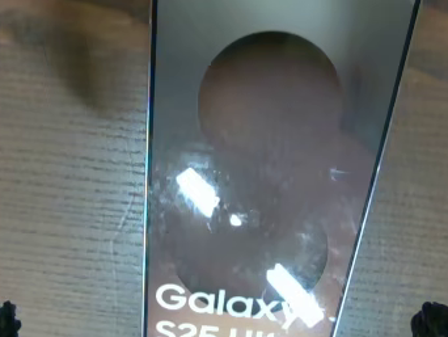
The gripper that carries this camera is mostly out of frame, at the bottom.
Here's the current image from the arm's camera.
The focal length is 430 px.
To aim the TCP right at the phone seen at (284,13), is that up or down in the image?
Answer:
Head up to aim at the phone.
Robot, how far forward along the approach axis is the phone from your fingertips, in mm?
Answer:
69 mm in the pointing direction.
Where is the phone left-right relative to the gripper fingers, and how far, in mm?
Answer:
About 22 mm right, I think.
